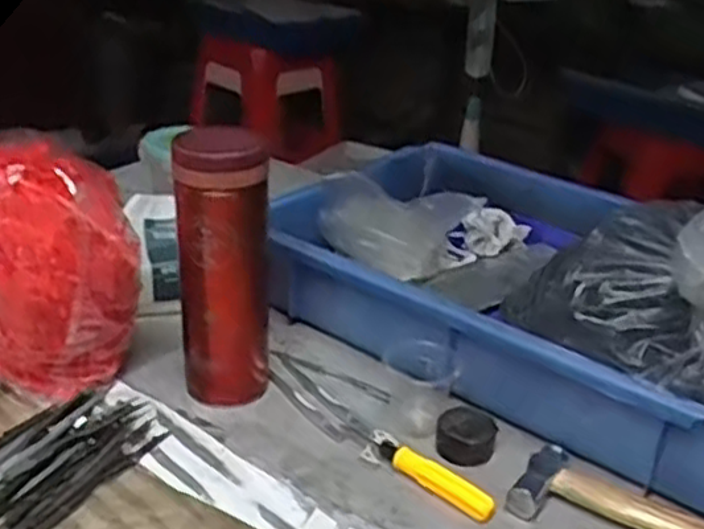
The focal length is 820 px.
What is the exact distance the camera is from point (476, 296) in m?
0.741

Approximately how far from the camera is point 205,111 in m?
2.491

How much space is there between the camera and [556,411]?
21.31 inches

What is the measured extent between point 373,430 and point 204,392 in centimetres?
12.3

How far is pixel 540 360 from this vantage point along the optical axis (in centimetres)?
52.4

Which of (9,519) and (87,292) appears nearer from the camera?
(9,519)

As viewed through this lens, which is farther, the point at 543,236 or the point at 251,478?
the point at 543,236

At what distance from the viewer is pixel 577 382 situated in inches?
20.25

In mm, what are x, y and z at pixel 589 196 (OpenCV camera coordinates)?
(227, -65, 789)

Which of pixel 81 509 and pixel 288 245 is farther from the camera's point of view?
pixel 288 245

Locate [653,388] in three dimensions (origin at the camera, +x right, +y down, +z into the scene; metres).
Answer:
(0.176, 0.072, 0.484)

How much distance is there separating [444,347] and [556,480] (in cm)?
11.6

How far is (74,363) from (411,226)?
304 mm

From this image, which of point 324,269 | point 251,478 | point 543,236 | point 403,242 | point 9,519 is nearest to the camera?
point 9,519

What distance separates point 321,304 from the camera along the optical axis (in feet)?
2.133

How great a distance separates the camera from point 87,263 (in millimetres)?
493

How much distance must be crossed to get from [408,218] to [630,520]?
1.040 feet

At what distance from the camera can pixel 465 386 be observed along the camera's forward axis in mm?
582

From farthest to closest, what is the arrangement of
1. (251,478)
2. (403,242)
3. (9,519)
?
(403,242) > (251,478) > (9,519)

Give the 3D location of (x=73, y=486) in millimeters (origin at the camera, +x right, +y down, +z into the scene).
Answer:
(-167, 132, 489)

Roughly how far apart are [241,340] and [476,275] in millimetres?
278

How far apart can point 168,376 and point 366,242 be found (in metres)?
0.208

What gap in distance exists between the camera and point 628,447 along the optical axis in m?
0.526
